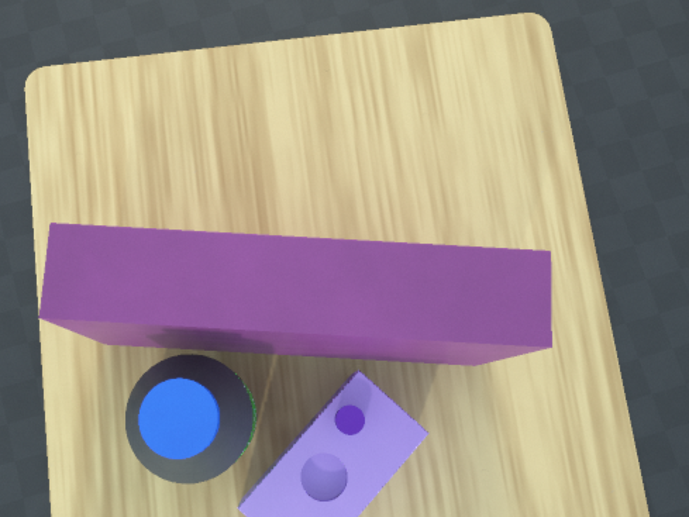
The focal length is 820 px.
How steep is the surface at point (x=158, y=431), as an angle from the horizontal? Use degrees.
About 0°.
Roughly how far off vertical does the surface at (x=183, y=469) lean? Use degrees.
About 30°.
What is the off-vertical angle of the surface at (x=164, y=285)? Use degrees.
About 90°.
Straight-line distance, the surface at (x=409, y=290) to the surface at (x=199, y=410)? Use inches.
About 4 inches.
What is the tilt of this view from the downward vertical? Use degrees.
About 12°.
